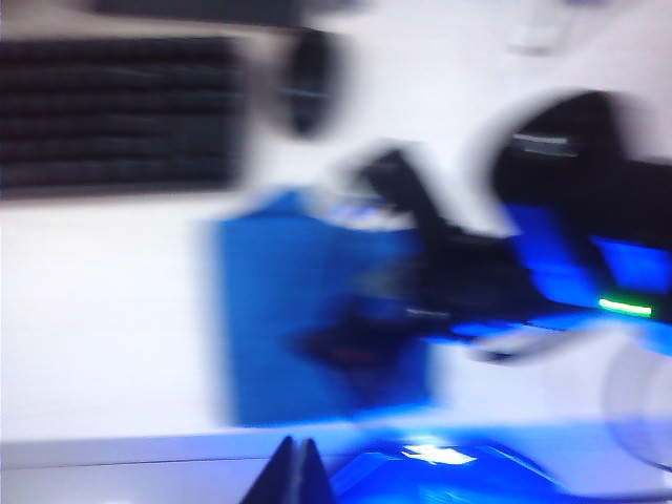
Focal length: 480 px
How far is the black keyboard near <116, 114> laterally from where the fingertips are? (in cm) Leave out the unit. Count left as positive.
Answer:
+18.6
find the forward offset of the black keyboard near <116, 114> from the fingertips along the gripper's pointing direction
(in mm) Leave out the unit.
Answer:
342
